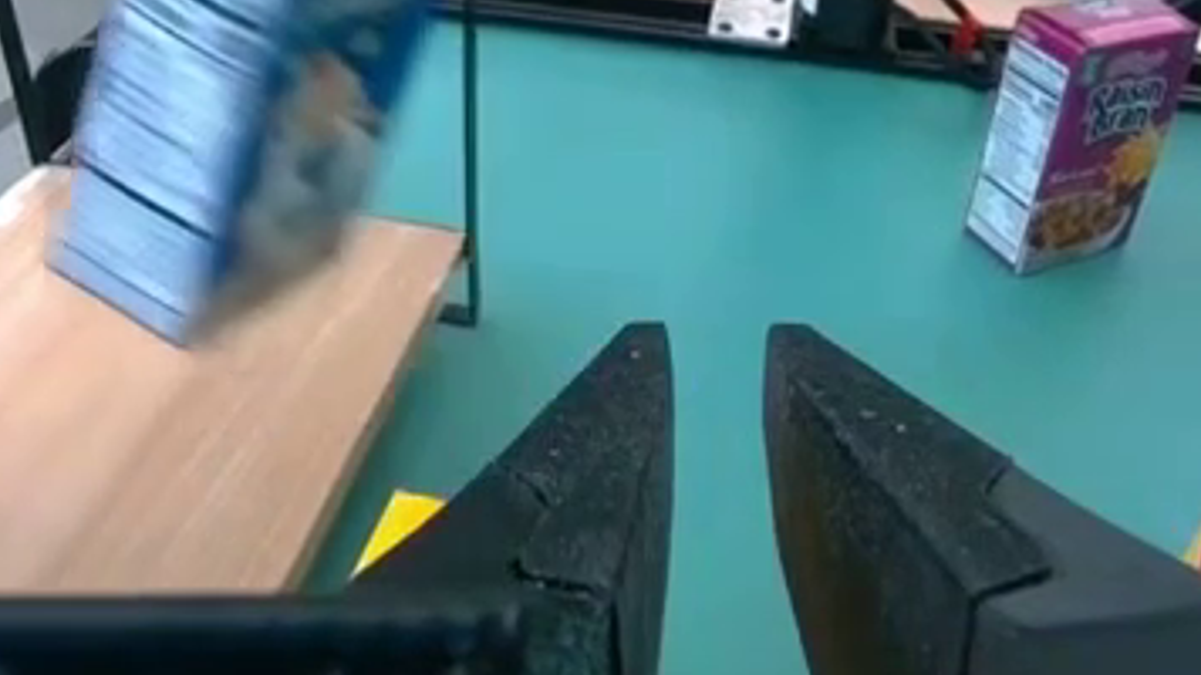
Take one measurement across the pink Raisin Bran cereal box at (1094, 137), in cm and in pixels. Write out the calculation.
Actual size ≈ 8.1 cm
Edges: (997, 105), (1154, 157)
Size in pixels = √((1154 - 997)² + (157 - 105)²) = 165 px
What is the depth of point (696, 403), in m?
0.441
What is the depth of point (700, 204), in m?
0.553
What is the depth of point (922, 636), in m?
0.065
